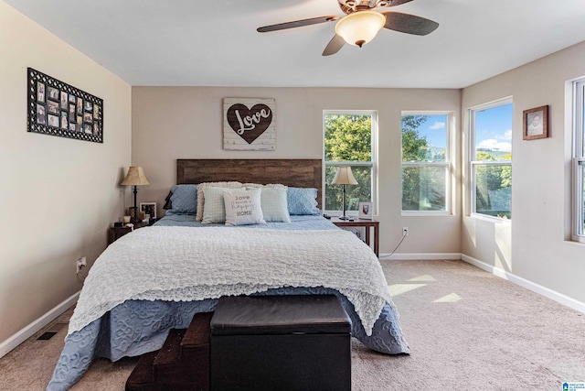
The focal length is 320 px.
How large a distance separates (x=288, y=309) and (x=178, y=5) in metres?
2.05

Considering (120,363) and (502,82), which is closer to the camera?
(120,363)

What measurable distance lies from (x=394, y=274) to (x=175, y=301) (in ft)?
8.47

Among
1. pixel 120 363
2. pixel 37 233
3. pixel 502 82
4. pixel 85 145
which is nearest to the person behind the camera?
pixel 120 363

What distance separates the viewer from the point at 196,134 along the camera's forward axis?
412 centimetres

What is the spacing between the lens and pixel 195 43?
2768 mm

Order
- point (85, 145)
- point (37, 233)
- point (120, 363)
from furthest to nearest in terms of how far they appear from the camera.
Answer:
point (85, 145), point (37, 233), point (120, 363)

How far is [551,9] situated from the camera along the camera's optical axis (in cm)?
223

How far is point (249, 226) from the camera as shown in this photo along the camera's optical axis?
2922 mm

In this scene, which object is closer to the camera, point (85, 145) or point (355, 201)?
point (85, 145)

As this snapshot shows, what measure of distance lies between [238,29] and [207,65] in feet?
3.01

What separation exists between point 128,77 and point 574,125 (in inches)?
179

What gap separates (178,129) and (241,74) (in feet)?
3.71

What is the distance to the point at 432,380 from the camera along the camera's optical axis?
1801 mm

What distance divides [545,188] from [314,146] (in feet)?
8.15

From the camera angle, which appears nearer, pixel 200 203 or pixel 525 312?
pixel 525 312

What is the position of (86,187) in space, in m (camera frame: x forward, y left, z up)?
(3.08, 1.97, 0.08)

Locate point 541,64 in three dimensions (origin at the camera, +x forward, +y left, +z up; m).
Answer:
(3.13, -2.41, 1.27)

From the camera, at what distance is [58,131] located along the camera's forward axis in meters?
2.66

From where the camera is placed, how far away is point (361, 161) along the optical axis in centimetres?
439

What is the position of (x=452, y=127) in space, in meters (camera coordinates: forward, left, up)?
(4.38, -2.17, 0.92)

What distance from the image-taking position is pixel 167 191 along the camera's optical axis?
4113 mm

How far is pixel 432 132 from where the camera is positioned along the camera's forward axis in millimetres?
4426
